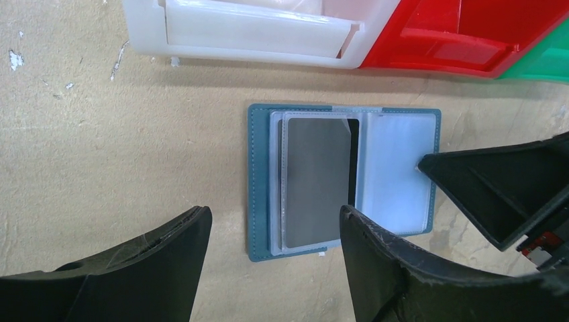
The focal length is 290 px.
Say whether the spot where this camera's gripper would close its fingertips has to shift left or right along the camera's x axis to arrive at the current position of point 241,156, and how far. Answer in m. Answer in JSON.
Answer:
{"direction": "left", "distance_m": 0.023}

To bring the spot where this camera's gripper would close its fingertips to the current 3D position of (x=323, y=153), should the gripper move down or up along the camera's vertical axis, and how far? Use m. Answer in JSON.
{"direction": "up", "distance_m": 0.032}

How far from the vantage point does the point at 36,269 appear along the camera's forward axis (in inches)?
6.03

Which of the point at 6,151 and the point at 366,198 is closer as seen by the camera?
the point at 6,151

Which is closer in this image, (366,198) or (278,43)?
(278,43)

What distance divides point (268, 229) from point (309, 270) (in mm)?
50

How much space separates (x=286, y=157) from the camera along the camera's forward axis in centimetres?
19.1

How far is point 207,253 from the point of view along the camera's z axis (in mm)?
186

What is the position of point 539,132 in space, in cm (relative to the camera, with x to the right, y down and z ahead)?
(25.5, -3.2, 29.0)

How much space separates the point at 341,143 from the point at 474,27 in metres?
0.138

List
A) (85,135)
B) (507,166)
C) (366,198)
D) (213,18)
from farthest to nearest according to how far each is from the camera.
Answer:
(366,198) → (507,166) → (85,135) → (213,18)

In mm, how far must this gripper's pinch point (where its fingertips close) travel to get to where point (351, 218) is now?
43

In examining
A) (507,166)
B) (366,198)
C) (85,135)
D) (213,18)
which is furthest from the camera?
(366,198)

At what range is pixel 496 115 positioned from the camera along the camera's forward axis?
26.4 centimetres

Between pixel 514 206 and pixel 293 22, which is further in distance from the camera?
pixel 514 206

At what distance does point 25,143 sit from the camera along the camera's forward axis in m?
0.143

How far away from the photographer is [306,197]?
200 mm

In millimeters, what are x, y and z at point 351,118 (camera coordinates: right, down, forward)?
(43, -31, 198)

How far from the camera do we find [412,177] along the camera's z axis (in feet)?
0.737

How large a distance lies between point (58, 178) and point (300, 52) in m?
0.144

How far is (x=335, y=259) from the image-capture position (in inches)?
8.83

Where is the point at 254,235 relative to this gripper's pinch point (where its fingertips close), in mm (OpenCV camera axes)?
(-15, 23, 46)

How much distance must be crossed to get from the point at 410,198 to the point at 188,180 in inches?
6.54

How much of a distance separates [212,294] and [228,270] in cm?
1.9

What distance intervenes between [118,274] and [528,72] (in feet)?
0.925

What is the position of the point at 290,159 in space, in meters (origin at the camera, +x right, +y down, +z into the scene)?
(0.001, -0.003, 0.191)

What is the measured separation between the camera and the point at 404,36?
0.514 feet
